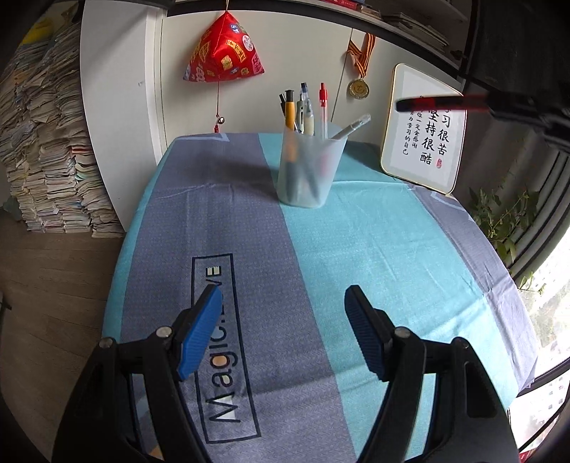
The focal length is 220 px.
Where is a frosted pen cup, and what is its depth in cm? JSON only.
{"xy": [309, 160], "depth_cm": 22.1}
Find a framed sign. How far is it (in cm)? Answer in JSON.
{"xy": [422, 147], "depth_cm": 34.7}
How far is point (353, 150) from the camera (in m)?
0.43
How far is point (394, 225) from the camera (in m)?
0.28
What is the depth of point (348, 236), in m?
0.25
